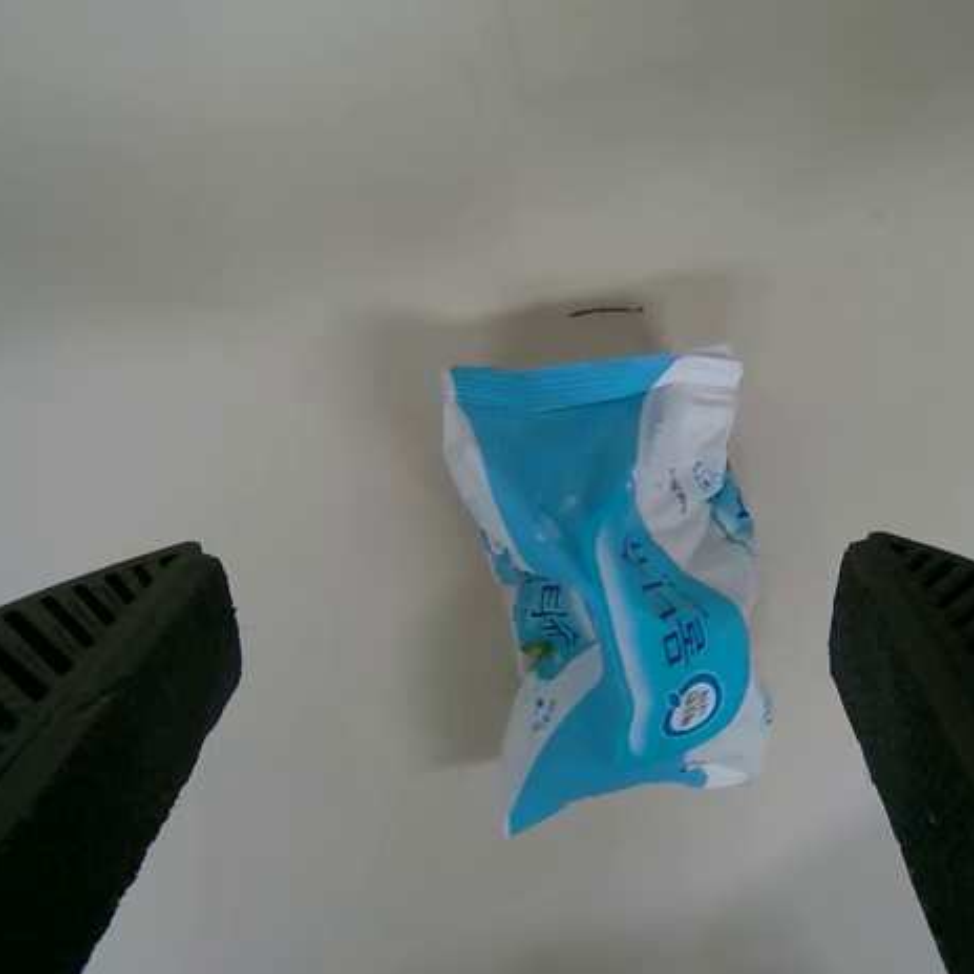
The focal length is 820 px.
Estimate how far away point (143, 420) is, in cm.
23.1
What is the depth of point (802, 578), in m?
0.28
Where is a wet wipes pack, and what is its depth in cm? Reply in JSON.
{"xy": [588, 467], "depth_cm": 20.2}
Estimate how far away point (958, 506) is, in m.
0.29
